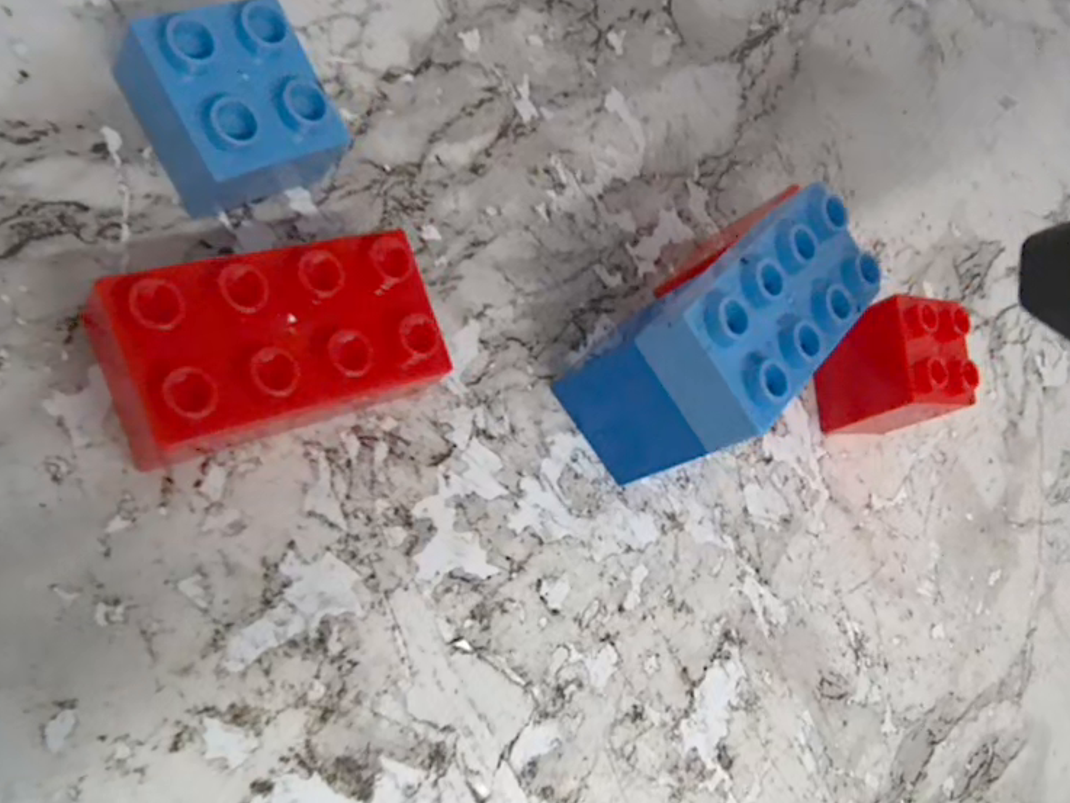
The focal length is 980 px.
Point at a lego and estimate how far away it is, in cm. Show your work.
Location: (217, 77)
Opposite edges: (150, 142), (307, 57)
Size in the image = √((307 − 150)² + (142 − 57)²) = 179 px
Real size ≈ 3.6 cm
Depth = focal length × real size / size in the image = 980 × 3.6 / 179 = 19.7 cm
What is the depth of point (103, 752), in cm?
18.4
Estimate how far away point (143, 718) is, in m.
0.19
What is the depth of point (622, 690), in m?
0.26
